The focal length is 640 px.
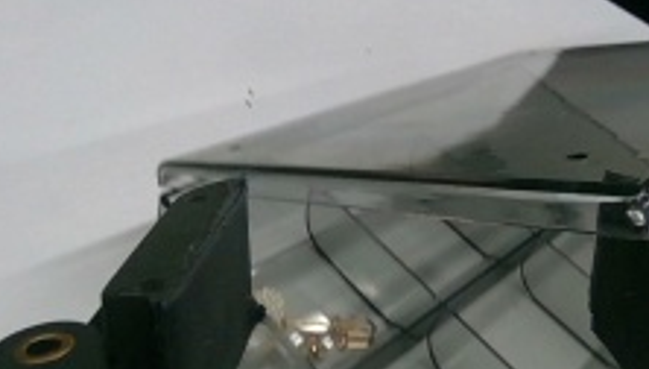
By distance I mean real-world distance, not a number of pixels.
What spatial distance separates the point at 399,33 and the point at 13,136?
0.724 ft

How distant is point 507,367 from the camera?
0.21 metres

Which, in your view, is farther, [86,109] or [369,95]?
[369,95]

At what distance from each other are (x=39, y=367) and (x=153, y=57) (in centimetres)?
24.4

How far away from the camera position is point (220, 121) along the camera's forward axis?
269mm

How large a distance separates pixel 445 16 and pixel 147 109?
226 mm

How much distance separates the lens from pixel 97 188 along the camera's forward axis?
0.733 feet

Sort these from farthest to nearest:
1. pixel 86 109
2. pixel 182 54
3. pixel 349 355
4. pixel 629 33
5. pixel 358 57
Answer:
pixel 629 33 > pixel 358 57 > pixel 182 54 > pixel 86 109 > pixel 349 355

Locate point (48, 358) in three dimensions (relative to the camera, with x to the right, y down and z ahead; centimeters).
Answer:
(-2.7, 1.7, 6.4)

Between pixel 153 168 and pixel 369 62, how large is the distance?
0.15 meters

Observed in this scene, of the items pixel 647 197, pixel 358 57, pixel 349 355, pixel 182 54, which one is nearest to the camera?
pixel 647 197

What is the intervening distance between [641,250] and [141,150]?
0.20m

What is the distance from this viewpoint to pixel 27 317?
0.596 feet

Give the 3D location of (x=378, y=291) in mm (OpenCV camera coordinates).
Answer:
(19, 37, 219)

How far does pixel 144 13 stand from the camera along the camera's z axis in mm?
316

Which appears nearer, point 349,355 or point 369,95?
point 349,355

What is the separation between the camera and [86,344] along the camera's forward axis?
2.61 inches

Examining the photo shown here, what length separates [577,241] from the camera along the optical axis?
0.27 metres

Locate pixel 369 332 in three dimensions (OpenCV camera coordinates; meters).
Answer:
(0.015, 0.047, 0.201)

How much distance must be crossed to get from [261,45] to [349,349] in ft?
0.58

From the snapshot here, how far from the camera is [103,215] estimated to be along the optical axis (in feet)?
0.71

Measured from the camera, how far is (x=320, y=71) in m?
0.32

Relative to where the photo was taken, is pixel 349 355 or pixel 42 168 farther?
pixel 42 168
